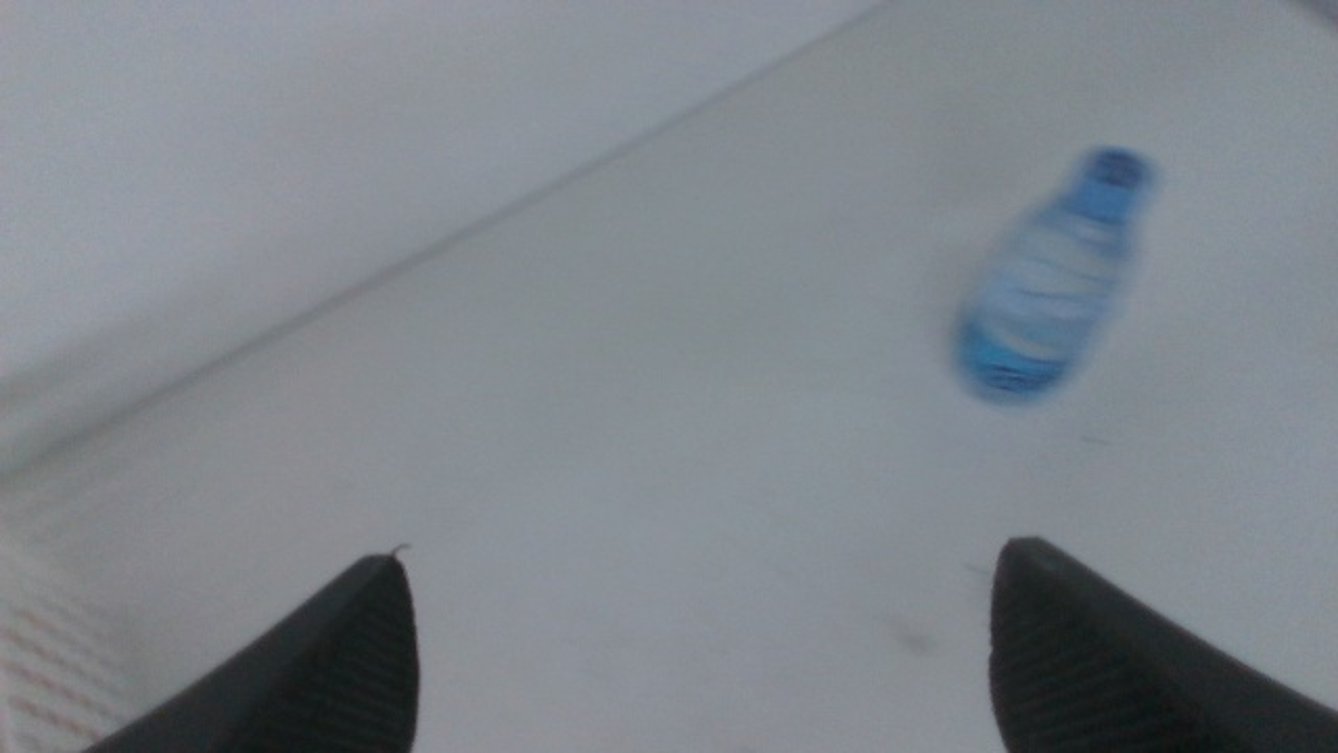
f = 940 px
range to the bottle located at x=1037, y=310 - 44.7 centimetres
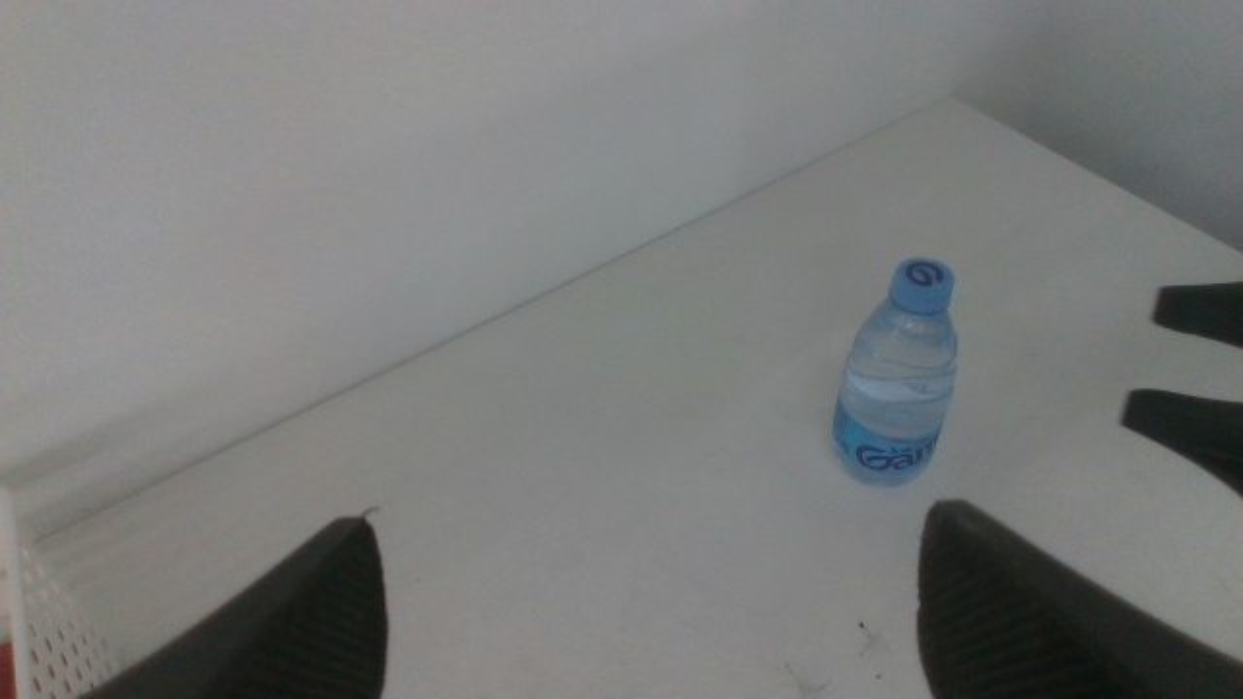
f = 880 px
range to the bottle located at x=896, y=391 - 49.9 centimetres
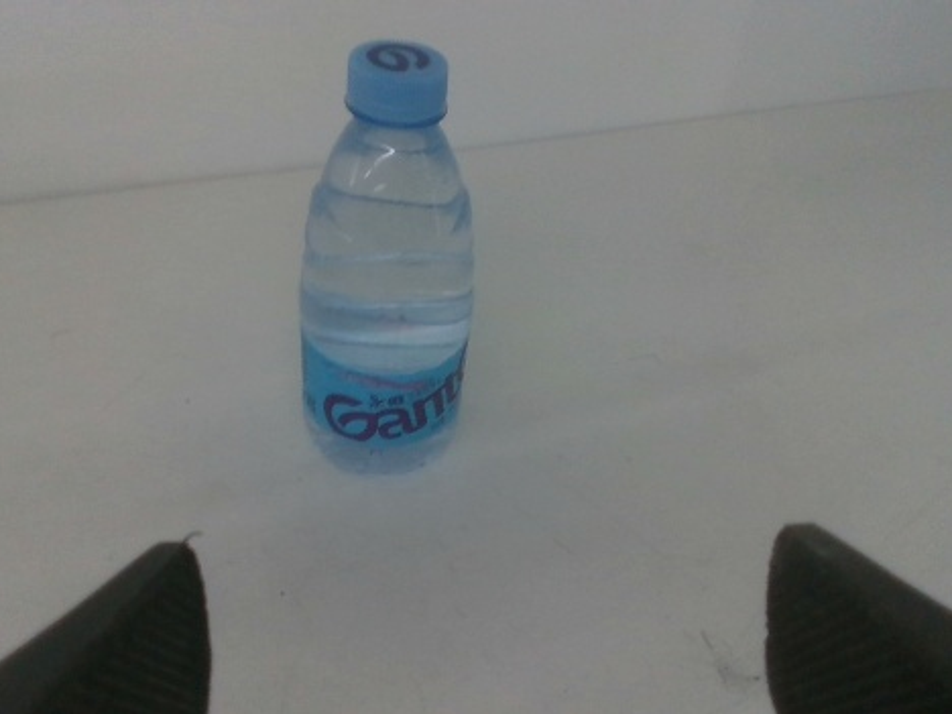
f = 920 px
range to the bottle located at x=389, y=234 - 30.1 centimetres
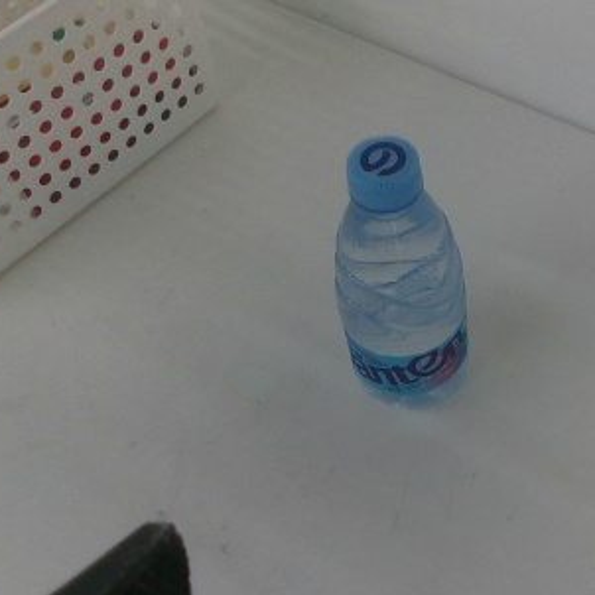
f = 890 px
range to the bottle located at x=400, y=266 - 39.9 centimetres
